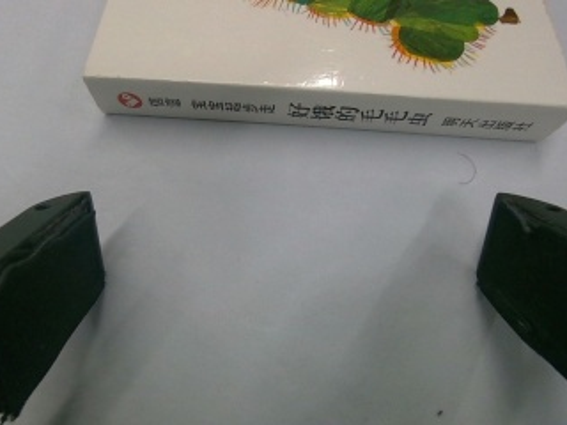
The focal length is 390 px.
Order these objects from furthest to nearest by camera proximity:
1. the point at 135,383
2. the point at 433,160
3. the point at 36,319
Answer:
1. the point at 433,160
2. the point at 135,383
3. the point at 36,319

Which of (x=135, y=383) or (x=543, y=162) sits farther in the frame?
(x=543, y=162)

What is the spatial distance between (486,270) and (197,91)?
0.268 ft

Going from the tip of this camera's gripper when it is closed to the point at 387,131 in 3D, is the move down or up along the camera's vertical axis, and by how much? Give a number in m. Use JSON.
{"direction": "up", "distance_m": 0.026}

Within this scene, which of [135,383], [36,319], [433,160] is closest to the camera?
[36,319]

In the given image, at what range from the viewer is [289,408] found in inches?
3.32

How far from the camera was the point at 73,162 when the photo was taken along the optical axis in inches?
4.17

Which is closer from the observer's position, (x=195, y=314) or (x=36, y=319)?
(x=36, y=319)

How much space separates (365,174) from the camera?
10.9cm

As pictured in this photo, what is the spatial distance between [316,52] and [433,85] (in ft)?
0.105

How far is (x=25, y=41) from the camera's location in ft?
0.402

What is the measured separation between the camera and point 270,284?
0.312ft

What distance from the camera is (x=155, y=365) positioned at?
0.283 feet

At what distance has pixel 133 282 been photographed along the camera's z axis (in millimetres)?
94

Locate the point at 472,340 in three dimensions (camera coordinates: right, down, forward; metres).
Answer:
(0.044, 0.030, 0.092)

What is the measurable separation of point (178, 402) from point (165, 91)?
78 millimetres

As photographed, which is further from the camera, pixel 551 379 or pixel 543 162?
pixel 543 162

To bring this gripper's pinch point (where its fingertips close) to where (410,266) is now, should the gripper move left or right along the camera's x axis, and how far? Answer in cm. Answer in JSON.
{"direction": "right", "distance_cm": 2.7}

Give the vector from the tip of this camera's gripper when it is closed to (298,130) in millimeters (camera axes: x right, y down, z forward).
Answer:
(0, -26, 2)

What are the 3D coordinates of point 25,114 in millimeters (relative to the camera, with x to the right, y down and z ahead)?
(-77, -30, 111)

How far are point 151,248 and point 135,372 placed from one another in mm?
30

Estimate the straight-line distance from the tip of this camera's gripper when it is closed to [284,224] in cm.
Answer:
1.1

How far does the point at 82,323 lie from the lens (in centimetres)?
8.9

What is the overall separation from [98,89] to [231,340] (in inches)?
2.96

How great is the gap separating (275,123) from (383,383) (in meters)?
0.074

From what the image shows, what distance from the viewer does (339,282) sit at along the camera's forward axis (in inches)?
3.79

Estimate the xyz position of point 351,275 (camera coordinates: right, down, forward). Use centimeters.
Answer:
(1.7, 1.6, 9.7)
